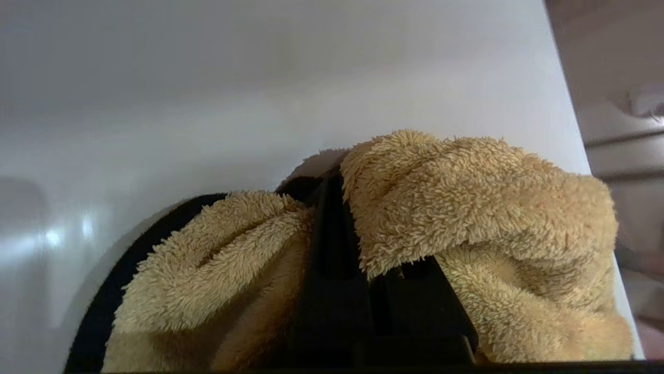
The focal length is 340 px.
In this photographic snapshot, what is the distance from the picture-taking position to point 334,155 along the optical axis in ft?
0.506

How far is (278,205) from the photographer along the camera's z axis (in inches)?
4.78

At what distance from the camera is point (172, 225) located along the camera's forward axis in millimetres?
115

